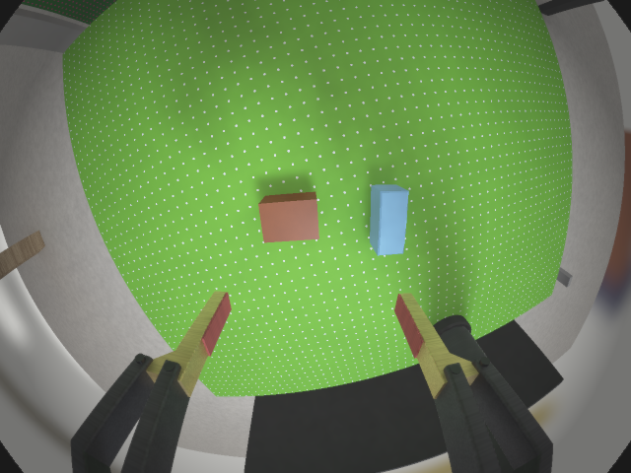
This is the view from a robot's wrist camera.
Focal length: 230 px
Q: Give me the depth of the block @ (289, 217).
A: About 0.209 m.
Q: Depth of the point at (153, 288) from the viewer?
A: Its depth is about 0.278 m.
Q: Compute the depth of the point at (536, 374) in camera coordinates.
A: 0.313 m, roughly.
